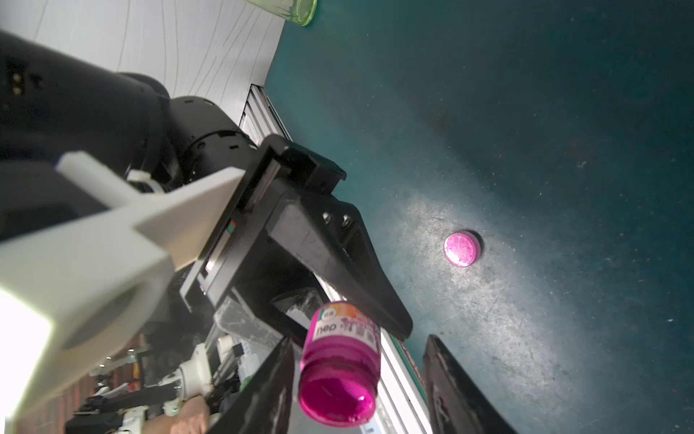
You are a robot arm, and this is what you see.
How big is the gap between the gripper tips and the magenta lid seen at x=461, y=245?
A: 0.190 metres
B: 0.103 metres
C: 0.056 metres
A
Sideways, where's the pink paint jar seen at x=341, y=357 compared to the fingertips, in m?
left by 0.005 metres
